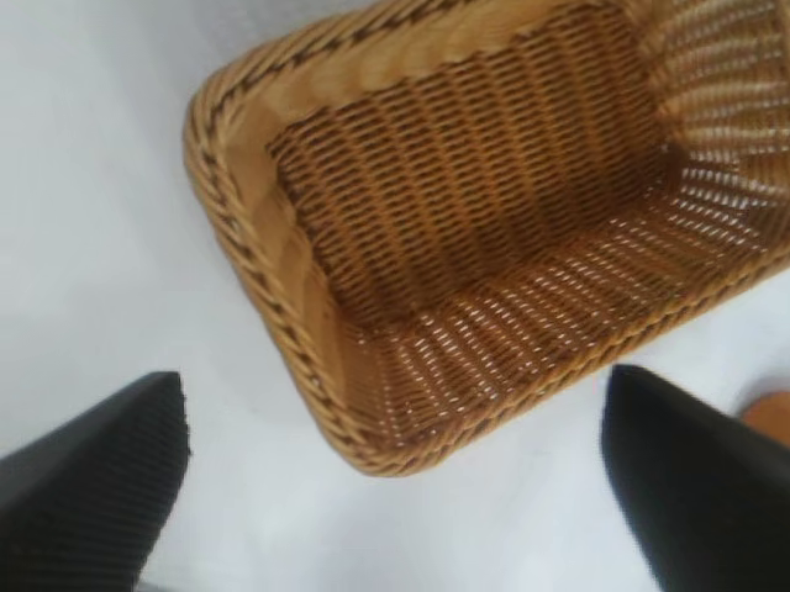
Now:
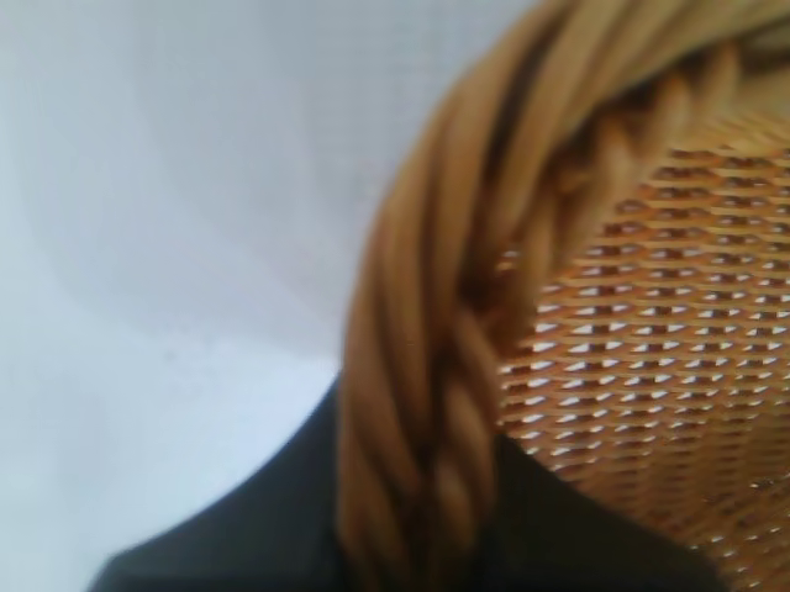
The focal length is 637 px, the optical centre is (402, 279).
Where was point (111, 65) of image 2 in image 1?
out of view
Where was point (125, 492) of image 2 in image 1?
[193, 287]
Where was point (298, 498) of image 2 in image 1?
on the gripper
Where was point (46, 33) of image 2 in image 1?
out of view
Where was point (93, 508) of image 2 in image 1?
[172, 297]
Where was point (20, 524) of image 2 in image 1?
[125, 304]
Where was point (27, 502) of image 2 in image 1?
[130, 288]
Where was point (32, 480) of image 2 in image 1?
[133, 272]
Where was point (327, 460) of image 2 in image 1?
on the gripper
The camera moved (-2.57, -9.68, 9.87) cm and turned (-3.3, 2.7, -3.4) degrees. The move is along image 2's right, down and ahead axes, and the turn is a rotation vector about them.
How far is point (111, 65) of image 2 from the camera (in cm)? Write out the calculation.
Same point in image 1: out of view, so can't triangulate
Depth ≈ 18.0 cm
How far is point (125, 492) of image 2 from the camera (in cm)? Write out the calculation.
Same point in image 1: (193, 287)
Lens distortion: small
Without the rotation = (193, 287) rotated by (3.3, -2.7, 3.4) degrees = (160, 237)
Parallax in y = 237 - 492 = -255 px
Pixels from centre = 237 - 279 = -42 px
Depth = (focal length · move down - pixels from centre · move ahead) / parallax = (637 · (-9.68) - (-42) · 9.87) / (-255) = (-6166.16 - (-414.54)) / (-255) = -5751.62 / (-255) = 22.6 cm
